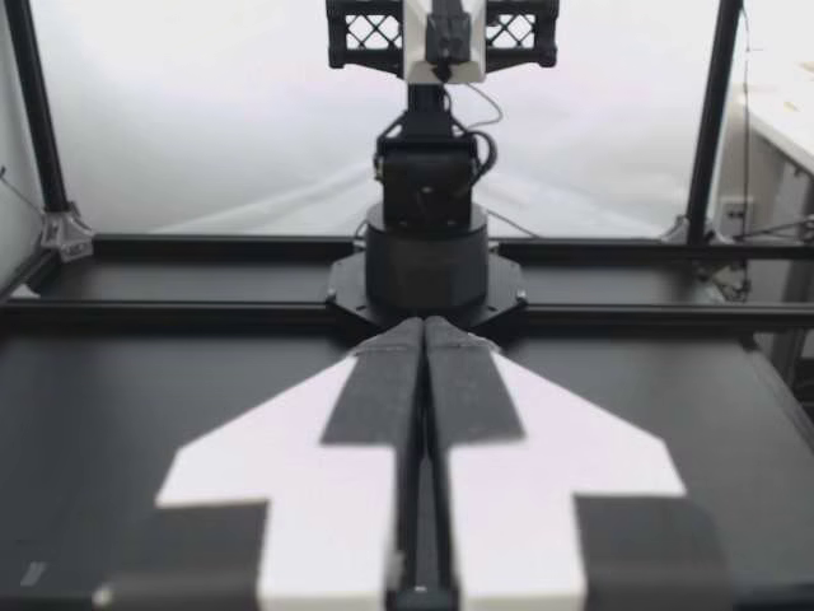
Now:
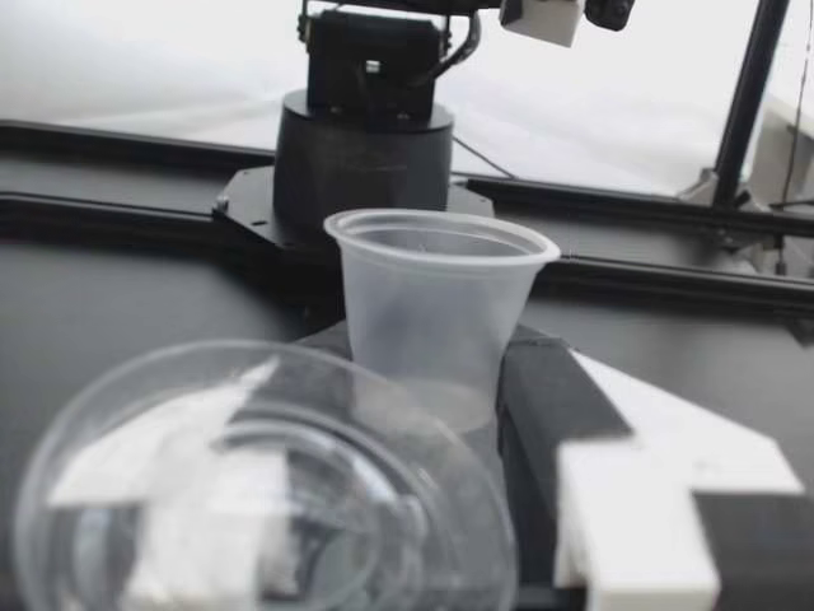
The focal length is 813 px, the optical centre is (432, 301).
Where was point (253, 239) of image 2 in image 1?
[358, 321]
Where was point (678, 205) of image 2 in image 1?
[661, 246]
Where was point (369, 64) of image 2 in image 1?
[424, 189]
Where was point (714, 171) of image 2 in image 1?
[685, 217]
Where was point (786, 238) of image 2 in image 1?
[749, 261]
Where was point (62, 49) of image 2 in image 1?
[174, 167]
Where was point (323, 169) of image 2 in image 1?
[401, 268]
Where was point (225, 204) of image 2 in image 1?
[334, 295]
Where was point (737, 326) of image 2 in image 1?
[702, 347]
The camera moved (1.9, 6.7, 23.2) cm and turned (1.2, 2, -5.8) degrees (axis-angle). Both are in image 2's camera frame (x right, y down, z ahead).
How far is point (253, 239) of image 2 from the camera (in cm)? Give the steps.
In image 1: (358, 321)
Lens distortion: small
Corrected for the turn = (358, 321) rotated by (-1.2, -2, 5.8) degrees = (327, 329)
Shift in y = 329 − 239 = 90 px
Pixels from centre = 329 − 301 = 28 px
Depth = (focal length × move down − pixels from centre × move ahead) / shift = (813 × 6.7 − 28 × 23.2) / 90 = (5447.1 − 649.6) / 90 = 4797.5 / 90 = 53.3 cm
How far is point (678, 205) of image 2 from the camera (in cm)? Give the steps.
In image 1: (661, 246)
Lens distortion: small
Corrected for the turn = (661, 246) rotated by (-1.2, -2, 5.8) degrees = (634, 285)
Shift in y = 285 − 205 = 80 px
Pixels from centre = 285 − 301 = -16 px
Depth = (focal length × move down − pixels from centre × move ahead) / shift = (813 × 6.7 − (-16) × 23.2) / 80 = (5447.1 − (-371.2)) / 80 = 5818.3 / 80 = 72.7 cm
